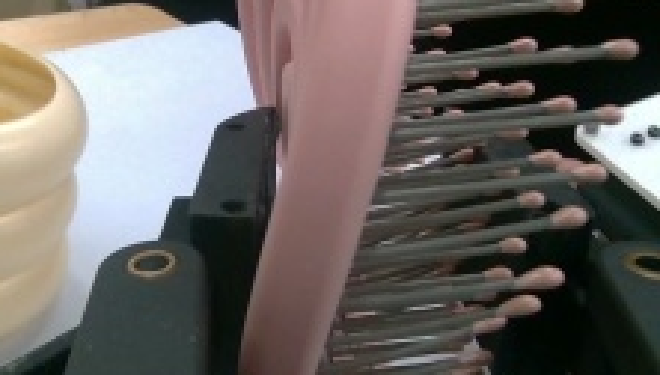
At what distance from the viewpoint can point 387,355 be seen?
0.297 ft

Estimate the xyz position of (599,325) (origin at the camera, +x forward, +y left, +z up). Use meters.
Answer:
(0.076, -0.031, -0.016)

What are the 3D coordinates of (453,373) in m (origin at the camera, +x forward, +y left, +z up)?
(0.092, -0.017, -0.026)

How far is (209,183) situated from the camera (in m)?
0.088

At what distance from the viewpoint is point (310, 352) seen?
7.5cm

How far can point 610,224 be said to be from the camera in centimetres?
22.7

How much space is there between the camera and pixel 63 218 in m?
0.253

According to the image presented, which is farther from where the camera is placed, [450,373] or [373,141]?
[450,373]

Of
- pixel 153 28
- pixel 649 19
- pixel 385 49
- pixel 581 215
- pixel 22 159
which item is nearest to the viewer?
pixel 385 49

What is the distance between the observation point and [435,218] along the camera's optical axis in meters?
0.086

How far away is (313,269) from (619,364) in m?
0.034

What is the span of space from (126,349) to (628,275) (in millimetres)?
54

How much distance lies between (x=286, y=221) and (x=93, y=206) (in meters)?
0.310

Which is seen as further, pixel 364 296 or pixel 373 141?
pixel 364 296

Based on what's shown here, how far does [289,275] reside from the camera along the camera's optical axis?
0.069m

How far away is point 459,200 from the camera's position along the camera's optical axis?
0.285ft

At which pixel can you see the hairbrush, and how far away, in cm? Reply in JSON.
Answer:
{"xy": [340, 168], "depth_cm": 6.4}
